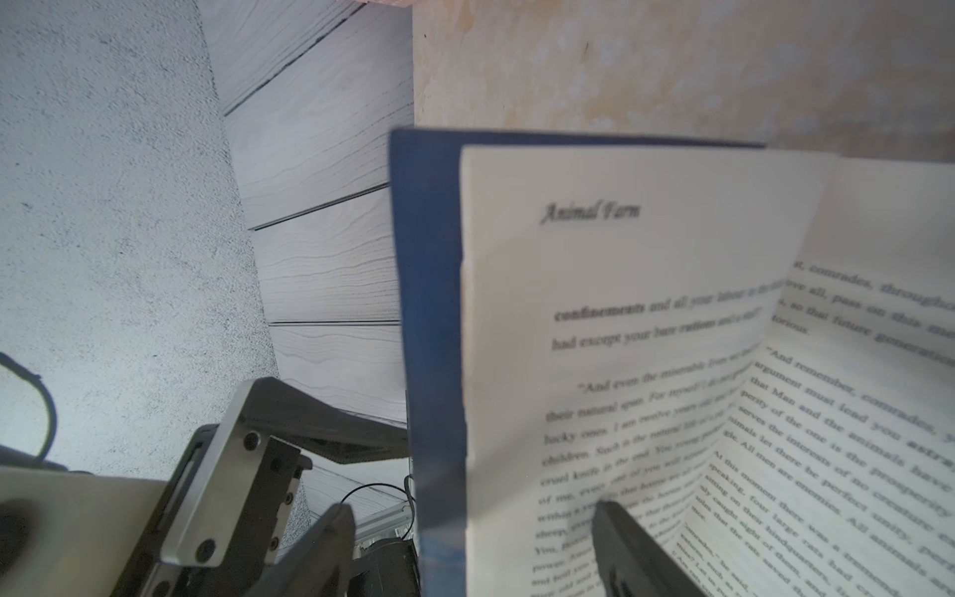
- If the page at 823,506 were slid sideways to the nearer side edge of the photo, which edge would it reach, left or right?
- right
- If the book at 797,371 is the target, which direction of camera turn would correct the aim, right or left?
- right
- If the gripper sweeps from the far right of the camera view to the far left, does it pass the page at 823,506 before or after passing its current position?
- before
